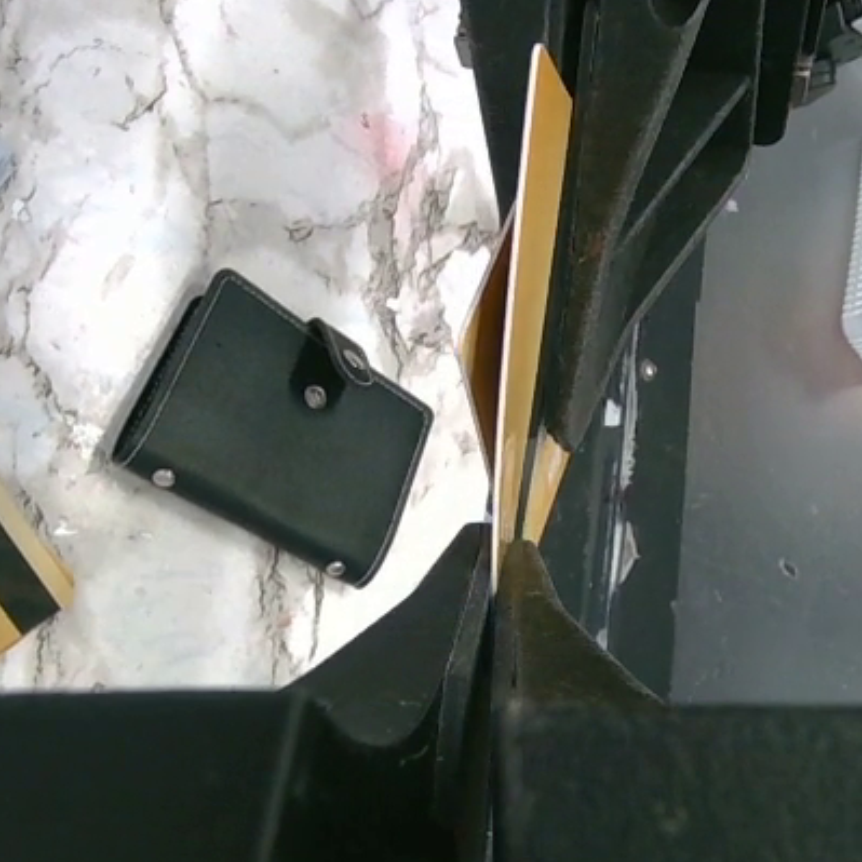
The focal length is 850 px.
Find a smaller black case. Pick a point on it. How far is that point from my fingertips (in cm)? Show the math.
Where the fingertips would meet: pixel (492, 560), depth ≈ 14.9 cm
Smaller black case: pixel (266, 420), depth ≈ 30.1 cm
Forward = object depth − fingertip depth = 30.1 − 14.9 = 15.2 cm
Right of the fingertips ≈ -8.7 cm
Down from the fingertips ≈ -3.0 cm
Distance = √(forward² + right² + down²) = √(15.2² + (-8.7)² + (-3.0)²) = 17.8 cm
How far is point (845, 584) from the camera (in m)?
0.663
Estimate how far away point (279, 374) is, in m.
0.309
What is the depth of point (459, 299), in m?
0.404
